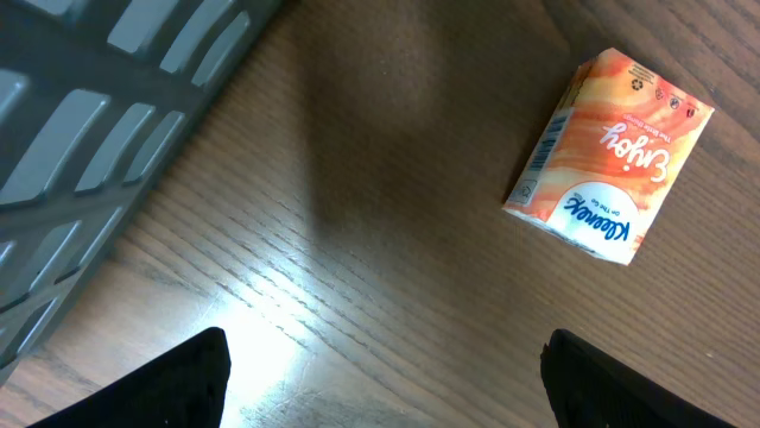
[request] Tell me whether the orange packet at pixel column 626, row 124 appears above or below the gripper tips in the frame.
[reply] Above.
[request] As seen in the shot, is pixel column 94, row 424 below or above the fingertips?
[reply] Below.
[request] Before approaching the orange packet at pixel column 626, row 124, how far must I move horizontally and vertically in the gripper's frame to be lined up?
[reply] Right: 3.9 in, up: 1.5 in.
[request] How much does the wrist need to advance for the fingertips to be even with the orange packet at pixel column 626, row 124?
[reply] 3.3 in.
